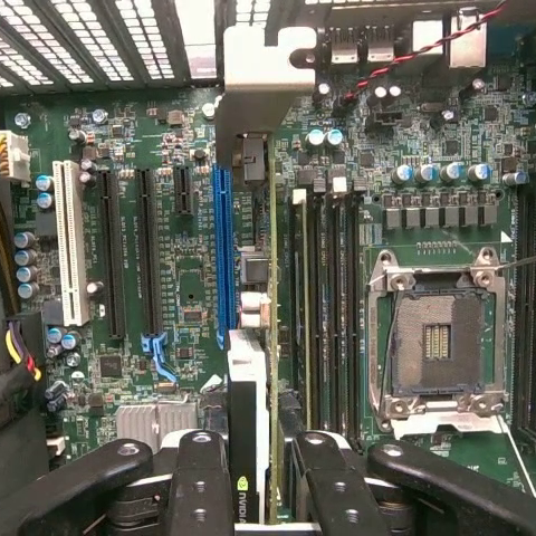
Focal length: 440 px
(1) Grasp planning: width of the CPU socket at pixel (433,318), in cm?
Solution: The CPU socket at pixel (433,318): about 7.7 centimeters.
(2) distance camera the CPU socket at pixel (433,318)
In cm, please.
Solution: Looks like 24.1 centimeters.
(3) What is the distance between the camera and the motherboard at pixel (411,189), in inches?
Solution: Its depth is about 9.3 inches.
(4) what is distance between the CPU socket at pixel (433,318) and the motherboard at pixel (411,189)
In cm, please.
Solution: Just about 7.2 centimeters.
